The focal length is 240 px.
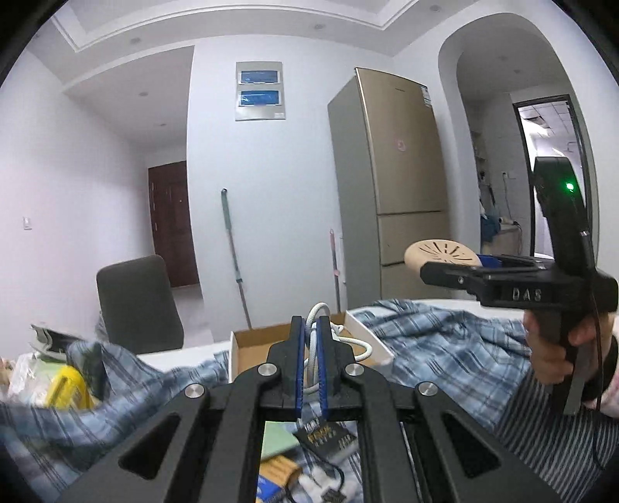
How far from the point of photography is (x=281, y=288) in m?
1.528

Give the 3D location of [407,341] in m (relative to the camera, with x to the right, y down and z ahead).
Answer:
(0.193, 0.159, 0.422)

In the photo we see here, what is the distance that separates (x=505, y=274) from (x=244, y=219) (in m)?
1.409

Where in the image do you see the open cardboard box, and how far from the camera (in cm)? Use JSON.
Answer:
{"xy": [248, 352], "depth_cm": 42.7}

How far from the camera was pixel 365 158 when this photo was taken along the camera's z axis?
110.5cm

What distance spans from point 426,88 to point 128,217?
358.6cm

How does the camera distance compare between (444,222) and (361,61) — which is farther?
(361,61)

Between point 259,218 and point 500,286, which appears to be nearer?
point 500,286

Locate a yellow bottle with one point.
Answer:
(68, 389)

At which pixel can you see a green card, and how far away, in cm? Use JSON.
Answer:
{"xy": [277, 441], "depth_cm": 20.2}

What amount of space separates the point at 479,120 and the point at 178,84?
3389mm

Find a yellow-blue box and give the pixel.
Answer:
(279, 478)

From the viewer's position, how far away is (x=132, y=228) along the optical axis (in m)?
2.656

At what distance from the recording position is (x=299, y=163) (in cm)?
143.5

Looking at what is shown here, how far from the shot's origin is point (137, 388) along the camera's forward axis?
22.3 cm

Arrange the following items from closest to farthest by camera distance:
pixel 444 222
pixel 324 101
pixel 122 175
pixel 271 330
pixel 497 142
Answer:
pixel 271 330 → pixel 444 222 → pixel 324 101 → pixel 497 142 → pixel 122 175

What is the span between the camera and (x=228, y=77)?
1.179 meters

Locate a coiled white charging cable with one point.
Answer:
(315,341)

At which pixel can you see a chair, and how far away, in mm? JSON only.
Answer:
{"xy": [135, 306], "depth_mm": 821}

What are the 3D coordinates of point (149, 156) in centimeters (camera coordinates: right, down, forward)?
(-280.2, -183.1, 316.9)

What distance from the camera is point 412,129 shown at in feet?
3.506

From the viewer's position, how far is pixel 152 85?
1421 mm

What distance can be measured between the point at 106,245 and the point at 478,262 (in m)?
2.960
